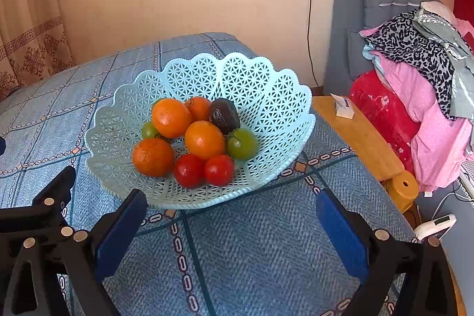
Do you know how wide the red fruit @ x=219, y=168 is?
2.4 centimeters.
The dark brown fruit @ x=223, y=115 or the red fruit @ x=219, y=168: which one is nearer the camera?
The red fruit.
Camera-to-light blue lattice basket range?
23.0 centimeters.
how far between the dark brown fruit @ x=223, y=115 and the red fruit @ x=219, y=168
5.6 centimeters.
